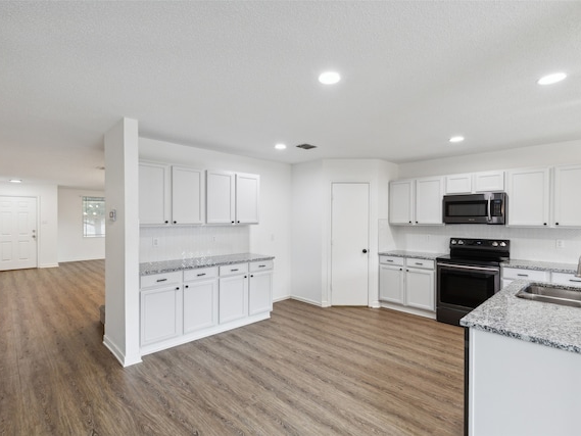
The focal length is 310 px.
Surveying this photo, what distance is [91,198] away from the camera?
10.3m

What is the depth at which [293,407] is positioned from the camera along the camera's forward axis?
2.43 m

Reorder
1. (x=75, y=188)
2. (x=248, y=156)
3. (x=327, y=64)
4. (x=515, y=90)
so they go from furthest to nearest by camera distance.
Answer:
(x=75, y=188), (x=248, y=156), (x=515, y=90), (x=327, y=64)

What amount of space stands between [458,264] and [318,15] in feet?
12.4

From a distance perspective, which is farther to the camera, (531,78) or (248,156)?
(248,156)

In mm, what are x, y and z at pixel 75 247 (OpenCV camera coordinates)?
(-6843, 944, 10043)

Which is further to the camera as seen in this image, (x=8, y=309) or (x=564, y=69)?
(x=8, y=309)

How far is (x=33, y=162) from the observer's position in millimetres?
5490

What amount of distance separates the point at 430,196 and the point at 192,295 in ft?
12.3

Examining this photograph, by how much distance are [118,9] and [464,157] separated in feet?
15.8

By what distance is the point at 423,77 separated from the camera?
2174mm

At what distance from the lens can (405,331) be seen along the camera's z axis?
4011 millimetres

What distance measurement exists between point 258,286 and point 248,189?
141 cm

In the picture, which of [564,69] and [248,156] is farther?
[248,156]

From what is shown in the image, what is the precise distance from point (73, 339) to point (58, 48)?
133 inches

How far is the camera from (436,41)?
1.73 m

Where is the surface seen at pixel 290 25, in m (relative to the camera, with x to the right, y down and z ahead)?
(0.00, -1.00, 1.61)

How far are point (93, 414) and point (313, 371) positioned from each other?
1.82m

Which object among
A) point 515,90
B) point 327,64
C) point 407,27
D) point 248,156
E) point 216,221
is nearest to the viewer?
point 407,27

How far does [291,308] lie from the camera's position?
16.5 ft

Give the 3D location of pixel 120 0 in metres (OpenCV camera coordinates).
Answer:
(-0.78, -1.01, 1.46)

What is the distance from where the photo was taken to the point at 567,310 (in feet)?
6.02

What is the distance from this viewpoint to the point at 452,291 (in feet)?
13.9
